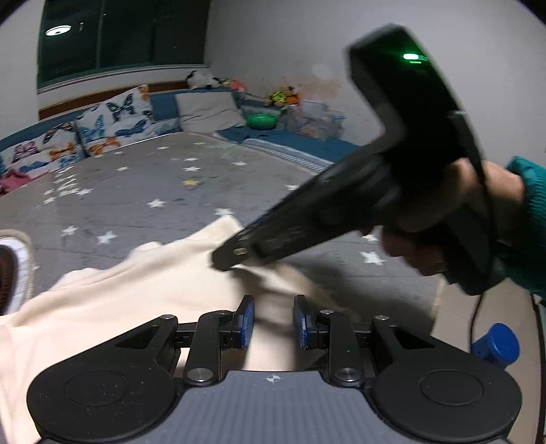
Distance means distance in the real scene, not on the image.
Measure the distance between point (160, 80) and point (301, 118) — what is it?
5.179 ft

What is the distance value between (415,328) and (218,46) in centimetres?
326.6

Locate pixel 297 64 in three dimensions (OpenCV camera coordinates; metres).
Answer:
(0.208, -1.610, 1.909)

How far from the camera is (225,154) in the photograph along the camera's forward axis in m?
0.486

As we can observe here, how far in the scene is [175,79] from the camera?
2193 mm

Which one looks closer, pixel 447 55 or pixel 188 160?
pixel 188 160

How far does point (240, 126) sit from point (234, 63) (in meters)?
1.033

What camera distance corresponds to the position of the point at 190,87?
201.0 centimetres

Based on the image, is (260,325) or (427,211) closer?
(427,211)

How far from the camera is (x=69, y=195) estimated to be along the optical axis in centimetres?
31.2

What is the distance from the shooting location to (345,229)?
107 mm

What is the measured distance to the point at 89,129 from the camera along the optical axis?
1.260 metres

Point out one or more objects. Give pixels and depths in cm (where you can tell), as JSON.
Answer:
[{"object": "blue cap", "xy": [495, 345]}, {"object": "garment", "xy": [136, 293], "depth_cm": 17.0}]

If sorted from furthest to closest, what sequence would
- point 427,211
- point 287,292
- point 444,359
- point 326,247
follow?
point 326,247
point 287,292
point 427,211
point 444,359

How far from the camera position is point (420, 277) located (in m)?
0.239

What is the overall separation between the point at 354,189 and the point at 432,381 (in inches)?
3.04

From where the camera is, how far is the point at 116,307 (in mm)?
158

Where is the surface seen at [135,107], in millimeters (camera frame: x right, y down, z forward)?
(-1025, -976, 1473)
